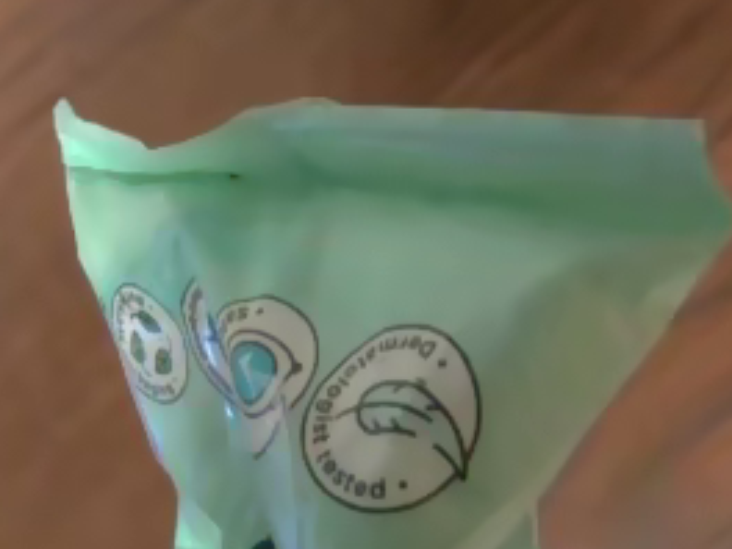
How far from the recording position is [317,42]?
245 mm

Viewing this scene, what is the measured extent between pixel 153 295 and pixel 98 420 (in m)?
0.172

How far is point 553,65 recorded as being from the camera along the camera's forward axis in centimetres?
22.7

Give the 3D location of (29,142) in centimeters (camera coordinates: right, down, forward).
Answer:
(-10.3, -4.0, 27.0)

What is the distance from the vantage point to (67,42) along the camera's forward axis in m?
0.267

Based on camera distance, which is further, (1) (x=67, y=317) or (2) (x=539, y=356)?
(1) (x=67, y=317)

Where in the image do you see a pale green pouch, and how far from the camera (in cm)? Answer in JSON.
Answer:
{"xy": [384, 384], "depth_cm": 8.3}

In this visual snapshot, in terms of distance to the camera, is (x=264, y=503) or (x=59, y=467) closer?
(x=264, y=503)

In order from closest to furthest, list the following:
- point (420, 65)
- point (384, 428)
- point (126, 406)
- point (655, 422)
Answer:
point (384, 428), point (655, 422), point (420, 65), point (126, 406)

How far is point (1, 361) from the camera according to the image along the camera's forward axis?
270 millimetres

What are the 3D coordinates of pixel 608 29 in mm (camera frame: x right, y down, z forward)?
(59, -60, 223)

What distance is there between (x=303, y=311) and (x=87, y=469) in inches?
7.75

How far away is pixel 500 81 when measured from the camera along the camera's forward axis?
0.755 feet

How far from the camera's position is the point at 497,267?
3.47 inches

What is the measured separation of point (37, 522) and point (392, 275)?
217 millimetres

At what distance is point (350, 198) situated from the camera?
0.096 metres

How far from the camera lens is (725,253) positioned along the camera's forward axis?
0.213m
